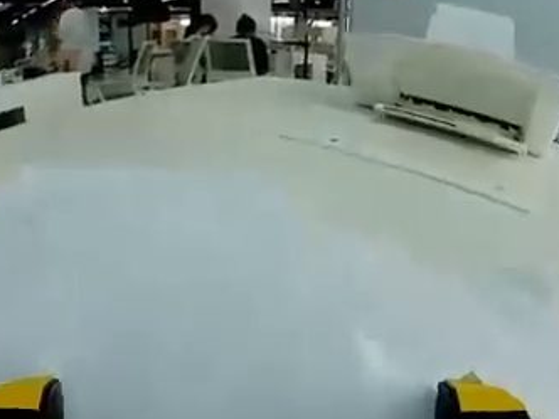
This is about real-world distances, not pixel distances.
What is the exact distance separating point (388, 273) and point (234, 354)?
9.7cm

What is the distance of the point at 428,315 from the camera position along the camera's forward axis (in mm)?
155

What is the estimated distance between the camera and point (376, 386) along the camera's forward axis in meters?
0.118

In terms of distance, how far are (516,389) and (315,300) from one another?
105mm

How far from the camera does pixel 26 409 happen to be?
0.064m

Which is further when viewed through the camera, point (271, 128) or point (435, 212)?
point (271, 128)

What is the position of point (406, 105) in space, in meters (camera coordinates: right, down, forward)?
(0.239, -0.195, 0.612)

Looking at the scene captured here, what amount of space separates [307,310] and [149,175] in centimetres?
19.8

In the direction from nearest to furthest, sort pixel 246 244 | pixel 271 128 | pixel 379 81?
pixel 246 244 → pixel 271 128 → pixel 379 81

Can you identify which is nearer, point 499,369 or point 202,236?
point 499,369

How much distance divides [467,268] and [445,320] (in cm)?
5.6

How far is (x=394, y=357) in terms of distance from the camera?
132 millimetres

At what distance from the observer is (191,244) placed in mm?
198

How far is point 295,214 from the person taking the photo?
0.786 ft

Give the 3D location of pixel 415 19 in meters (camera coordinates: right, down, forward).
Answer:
(0.446, -0.612, 0.963)

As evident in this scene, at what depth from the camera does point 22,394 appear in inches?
2.74

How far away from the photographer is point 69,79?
1.712 meters

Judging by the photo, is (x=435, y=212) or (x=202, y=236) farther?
(x=435, y=212)

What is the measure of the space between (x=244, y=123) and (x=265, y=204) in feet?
0.814

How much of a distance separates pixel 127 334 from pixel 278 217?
0.422ft

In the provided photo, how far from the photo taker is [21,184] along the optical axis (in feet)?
0.872

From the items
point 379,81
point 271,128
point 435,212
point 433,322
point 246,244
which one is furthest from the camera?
point 379,81

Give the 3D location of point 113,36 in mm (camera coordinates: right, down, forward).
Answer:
(-2421, -2649, 4433)
